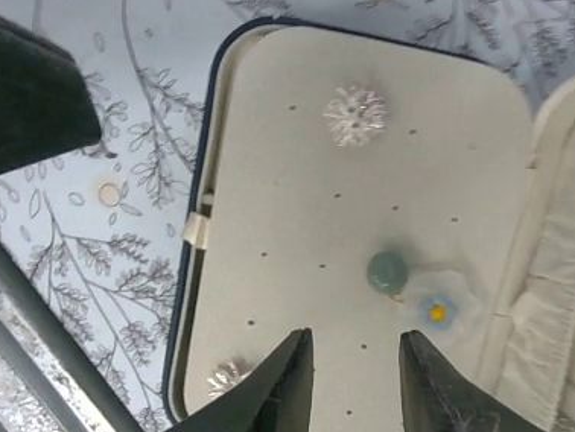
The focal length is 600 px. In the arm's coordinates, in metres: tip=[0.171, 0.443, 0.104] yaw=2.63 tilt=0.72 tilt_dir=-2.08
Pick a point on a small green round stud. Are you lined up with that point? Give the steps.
Small green round stud: at (387, 268)
Going straight down, the gripper lands at: (360, 295)
Error right in the picture ≈ 0.009 m
Error up in the picture ≈ 0.011 m
Picture right, in the arm's axes = (cos(yaw), sin(yaw)) = (cos(2.63), sin(2.63)) = (-0.872, 0.490)
Picture up, in the arm's axes = (-sin(yaw), cos(yaw)) = (-0.490, -0.872)
Move = error right · picture right + error up · picture up = 0.009 · (-0.872, 0.490) + 0.011 · (-0.490, -0.872) = (-0.013, -0.005) m
Goal = tip + move = (0.171, 0.443) + (-0.013, -0.005) = (0.158, 0.438) m
Length of the move = √((-0.013)² + (-0.005)²) = 0.014 m
Lined up (within 0.02 m)? 0.014 < 0.02, so yes
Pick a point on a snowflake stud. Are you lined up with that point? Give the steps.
Snowflake stud: at (356, 116)
Going straight down, the gripper lands at: (360, 295)
Error right in the picture ≈ -0.001 m
Error up in the picture ≈ 0.061 m
Picture right, in the arm's axes = (cos(yaw), sin(yaw)) = (cos(2.63), sin(2.63)) = (-0.872, 0.490)
Picture up, in the arm's axes = (-sin(yaw), cos(yaw)) = (-0.490, -0.872)
Move = error right · picture right + error up · picture up = -0.001 · (-0.872, 0.490) + 0.061 · (-0.490, -0.872) = (-0.029, -0.054) m
Goal = tip + move = (0.171, 0.443) + (-0.029, -0.054) = (0.142, 0.389) m
Length of the move = √((-0.029)² + (-0.054)²) = 0.061 m
Lined up (within 0.02 m)? 0.061 ≥ 0.02, so no
